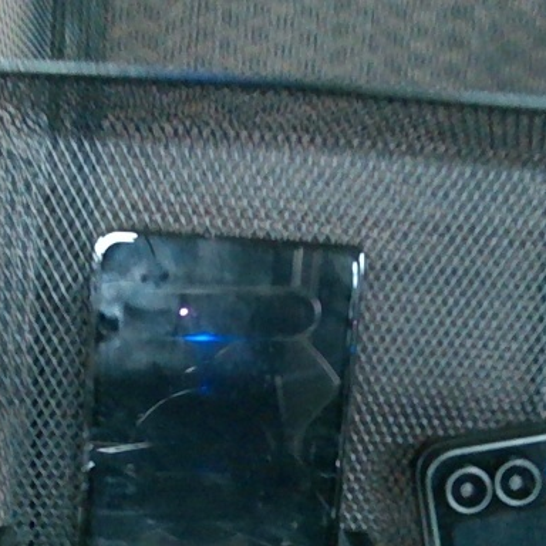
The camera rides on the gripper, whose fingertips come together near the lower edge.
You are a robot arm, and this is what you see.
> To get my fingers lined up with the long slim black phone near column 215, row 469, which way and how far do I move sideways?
1.0 cm to the right
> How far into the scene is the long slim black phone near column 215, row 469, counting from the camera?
14.7 cm
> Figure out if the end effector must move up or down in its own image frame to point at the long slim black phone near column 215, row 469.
up
